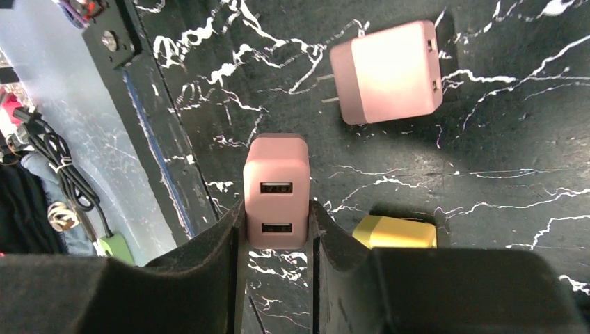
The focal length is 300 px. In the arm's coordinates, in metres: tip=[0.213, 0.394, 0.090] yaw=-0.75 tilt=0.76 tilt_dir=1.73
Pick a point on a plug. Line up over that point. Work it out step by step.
Plug: pixel (277, 161)
Spot straight below the gripper: (345, 160)
Offset right in the image ≈ 0.010 m (measured parallel to the ground, though from here the point appears left of the landing spot)
Offset up in the image ≈ 0.031 m
Image right, in the arm's axes = (cos(yaw), sin(yaw)) = (cos(-0.75), sin(-0.75)) = (0.732, -0.682)
Image up, in the arm's axes = (-sin(yaw), cos(yaw)) = (0.682, 0.732)
Move = offset right · image right + offset up · image up = 0.010 · (0.732, -0.682) + 0.031 · (0.682, 0.732) = (0.028, 0.016) m
New position = tip + move = (0.213, 0.394) + (0.028, 0.016) = (0.241, 0.410) m
Length of the move = √(0.028² + 0.016²) = 0.032 m
Lined up to begin with (within 0.02 m)? 0.032 ≥ 0.02, so no
